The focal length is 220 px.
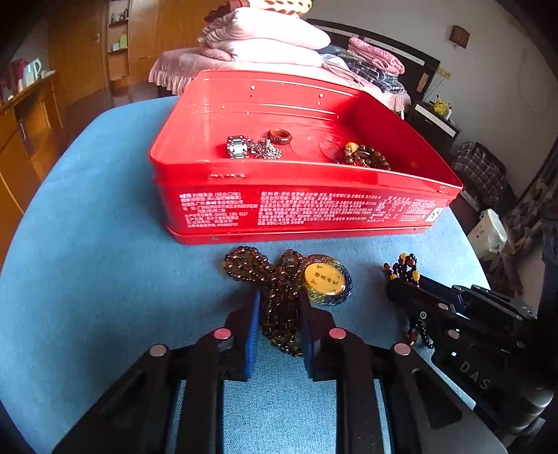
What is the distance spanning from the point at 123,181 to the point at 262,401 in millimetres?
209

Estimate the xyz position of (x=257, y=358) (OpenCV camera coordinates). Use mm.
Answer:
(-12, 65, 103)

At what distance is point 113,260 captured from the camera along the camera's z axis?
0.12m

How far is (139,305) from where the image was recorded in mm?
105

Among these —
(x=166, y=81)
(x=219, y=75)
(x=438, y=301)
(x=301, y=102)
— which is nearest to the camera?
(x=438, y=301)

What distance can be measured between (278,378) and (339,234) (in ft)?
0.35

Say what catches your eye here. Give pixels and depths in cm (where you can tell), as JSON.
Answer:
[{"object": "yellow pendant", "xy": [323, 278], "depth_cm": 12.9}, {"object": "brown ring", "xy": [280, 135]}, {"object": "silver watch", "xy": [237, 147], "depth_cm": 18.6}, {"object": "brown bead bracelet", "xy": [366, 157]}, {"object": "blue table", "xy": [87, 244]}, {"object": "brown bead necklace", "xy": [276, 290]}]

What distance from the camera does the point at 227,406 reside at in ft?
0.28

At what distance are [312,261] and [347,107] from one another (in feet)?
0.90

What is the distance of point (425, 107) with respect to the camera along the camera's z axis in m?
1.33

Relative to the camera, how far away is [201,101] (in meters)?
0.21

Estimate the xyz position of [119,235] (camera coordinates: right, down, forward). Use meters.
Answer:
(-0.120, -0.002, 0.128)

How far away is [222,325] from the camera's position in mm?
110

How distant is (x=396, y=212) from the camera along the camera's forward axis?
146 millimetres

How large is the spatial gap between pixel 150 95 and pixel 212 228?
8.502 feet

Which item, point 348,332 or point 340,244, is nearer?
point 348,332

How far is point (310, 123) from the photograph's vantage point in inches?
10.76

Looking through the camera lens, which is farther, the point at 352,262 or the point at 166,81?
the point at 166,81
